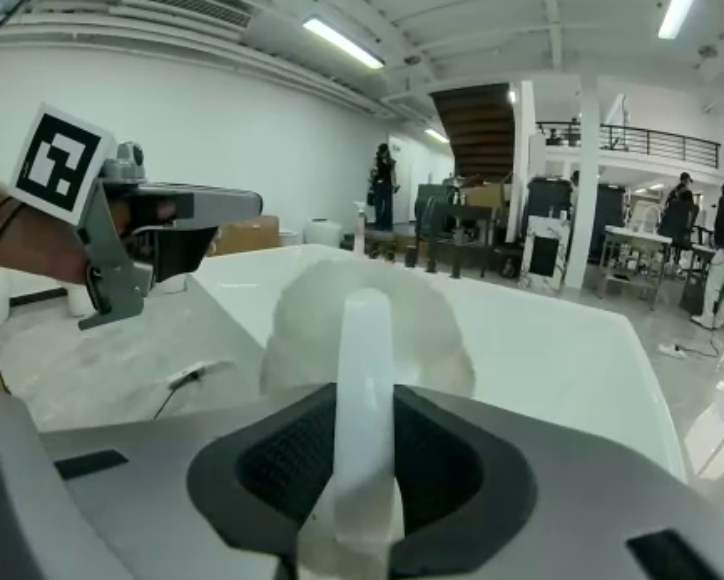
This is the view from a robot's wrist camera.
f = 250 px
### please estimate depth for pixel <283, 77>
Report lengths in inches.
I'd estimate 105.4 inches.

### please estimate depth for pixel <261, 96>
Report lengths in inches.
I'd estimate 106.2 inches.

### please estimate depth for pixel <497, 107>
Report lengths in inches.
I'd estimate 119.8 inches.

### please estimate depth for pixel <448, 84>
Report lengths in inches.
I'd estimate 111.0 inches.

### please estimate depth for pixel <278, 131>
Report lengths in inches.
I'd estimate 120.1 inches.

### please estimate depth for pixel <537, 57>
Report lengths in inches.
I'd estimate 76.0 inches.

